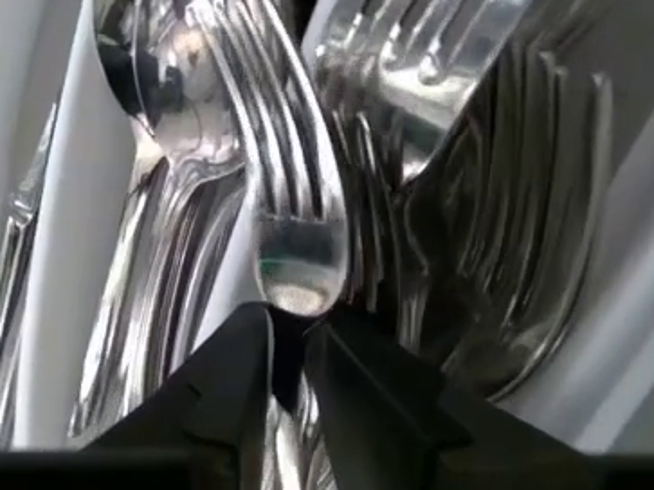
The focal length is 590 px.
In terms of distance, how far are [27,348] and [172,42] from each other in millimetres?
100

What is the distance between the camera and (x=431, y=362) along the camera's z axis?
4.25 inches

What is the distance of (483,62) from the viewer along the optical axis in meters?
0.088

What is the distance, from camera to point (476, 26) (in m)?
0.088

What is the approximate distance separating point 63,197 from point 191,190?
0.042 m

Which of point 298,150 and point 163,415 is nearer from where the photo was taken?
point 163,415

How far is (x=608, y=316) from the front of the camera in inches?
4.42

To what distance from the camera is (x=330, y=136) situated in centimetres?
9.4

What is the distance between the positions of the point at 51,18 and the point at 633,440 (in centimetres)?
18.6

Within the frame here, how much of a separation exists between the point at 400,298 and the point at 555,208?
0.104ft

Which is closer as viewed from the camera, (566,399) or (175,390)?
(175,390)

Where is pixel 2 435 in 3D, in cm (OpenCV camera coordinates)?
(-11.4, 6.7, 19.2)

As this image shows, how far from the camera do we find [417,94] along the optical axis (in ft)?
0.299

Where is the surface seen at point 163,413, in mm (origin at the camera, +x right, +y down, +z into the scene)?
(-18, 18, 62)

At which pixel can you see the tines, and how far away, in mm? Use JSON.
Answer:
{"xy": [272, 139], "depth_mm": 97}

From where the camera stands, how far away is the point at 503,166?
0.342 ft

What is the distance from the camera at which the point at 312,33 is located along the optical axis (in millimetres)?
95
